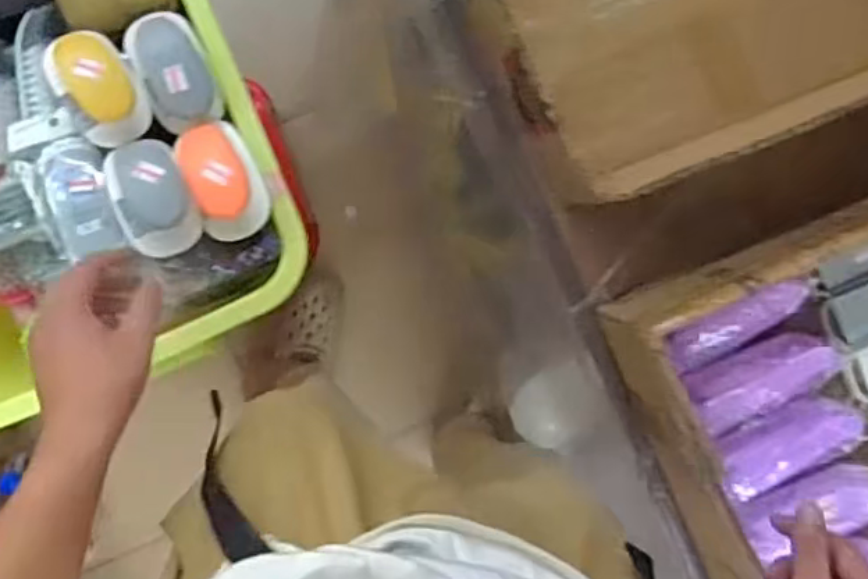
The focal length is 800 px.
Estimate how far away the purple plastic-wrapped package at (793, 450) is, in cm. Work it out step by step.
Opposite edges: (723, 480), (863, 415)
Physical span ~ 13.3 cm
Span in the image = sqrt((863 - 723)**2 + (480 - 415)**2) = 154 px
Distance from the camera = focal length * physical span / span in the image = 800 * 13.3 / 154 = 69.1 cm
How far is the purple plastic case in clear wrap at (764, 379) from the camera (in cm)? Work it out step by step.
Opposite edges: (694, 410), (833, 346)
Physical span ~ 13.2 cm
Span in the image = sqrt((833 - 694)**2 + (410 - 346)**2) = 153 px
Distance from the camera = focal length * physical span / span in the image = 800 * 13.2 / 153 = 69.0 cm
